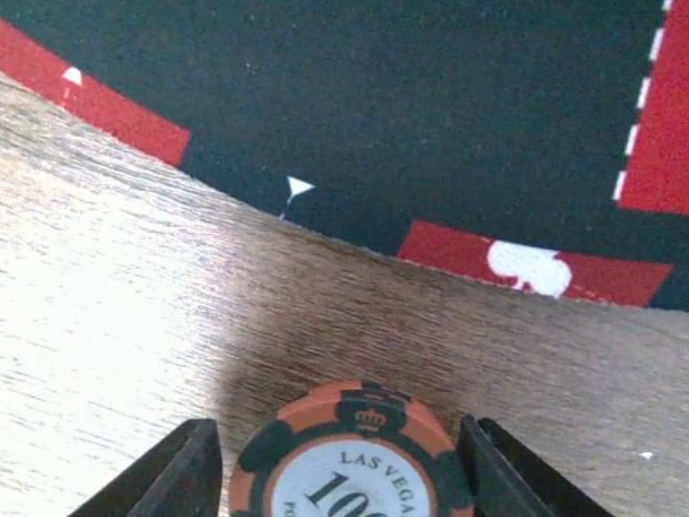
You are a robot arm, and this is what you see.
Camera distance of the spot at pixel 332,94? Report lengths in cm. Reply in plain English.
From the lens, the spot at pixel 332,94 is about 8.5 centimeters away.
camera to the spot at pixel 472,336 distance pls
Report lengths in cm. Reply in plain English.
The spot at pixel 472,336 lies at roughly 9.7 centimeters from the camera.
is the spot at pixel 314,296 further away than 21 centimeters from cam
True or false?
False.
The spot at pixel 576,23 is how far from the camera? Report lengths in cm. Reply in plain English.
Seen from the camera, the spot at pixel 576,23 lies at a depth of 8.3 centimeters.
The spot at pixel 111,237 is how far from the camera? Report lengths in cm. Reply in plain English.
Measured from the camera, the spot at pixel 111,237 is 9.4 centimeters away.
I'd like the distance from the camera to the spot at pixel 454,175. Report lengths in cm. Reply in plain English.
In this image, the depth of the spot at pixel 454,175 is roughly 8.8 centimeters.
